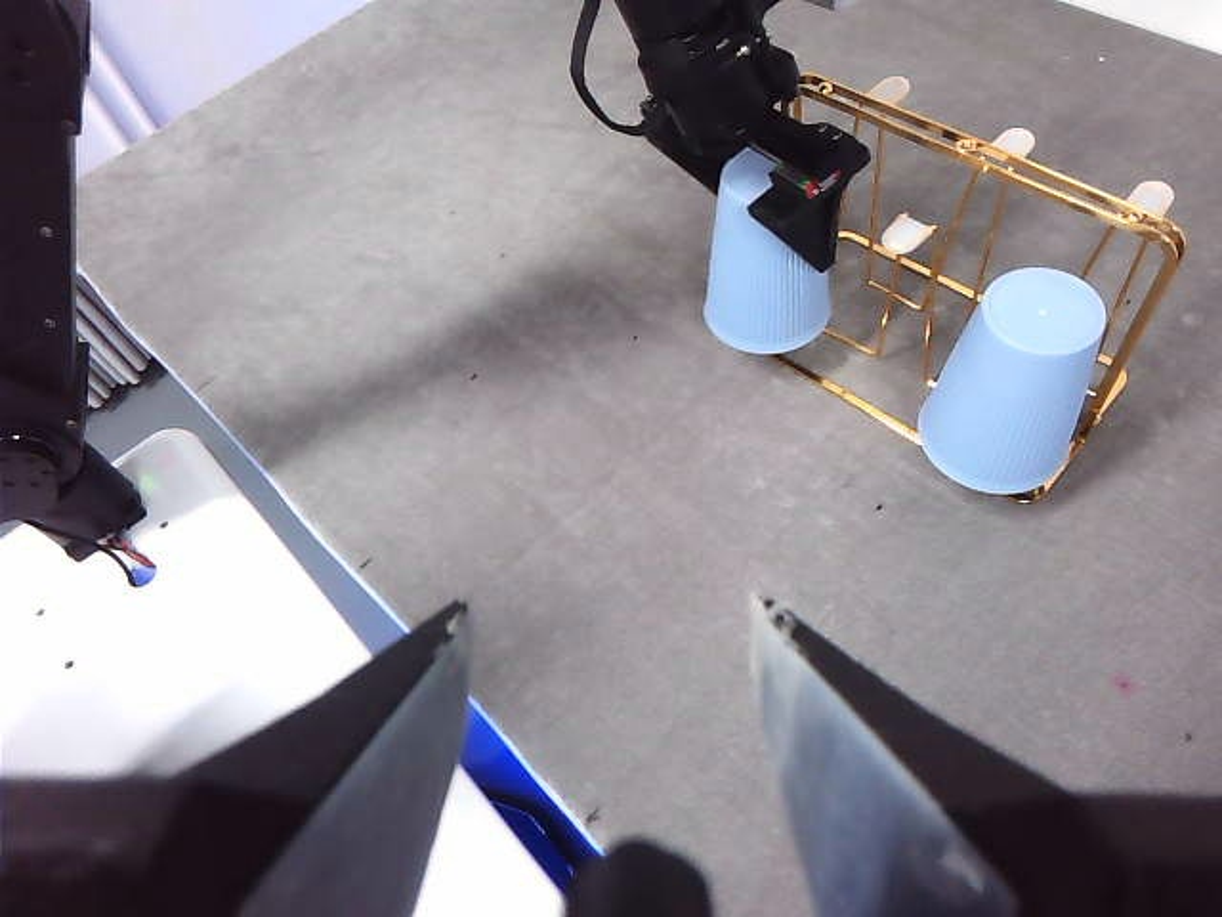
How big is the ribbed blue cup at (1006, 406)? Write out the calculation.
Real size ≈ 12.5 cm
Edge pixels: (967, 486), (1072, 276)
Apparent size = √((1072 - 967)² + (486 - 276)²) = 235 px
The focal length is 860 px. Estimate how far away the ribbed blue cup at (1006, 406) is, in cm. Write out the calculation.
Distance from the camera = focal length × real size / apparent size = 860 × 12.5 / 235 = 45.7 cm
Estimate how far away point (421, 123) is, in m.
0.797
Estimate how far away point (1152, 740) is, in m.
0.446
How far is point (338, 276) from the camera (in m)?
0.703
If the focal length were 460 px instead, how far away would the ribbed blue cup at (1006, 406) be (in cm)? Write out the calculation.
Distance from the camera = focal length × real size / apparent size = 460 × 12.5 / 235 = 24.5 cm
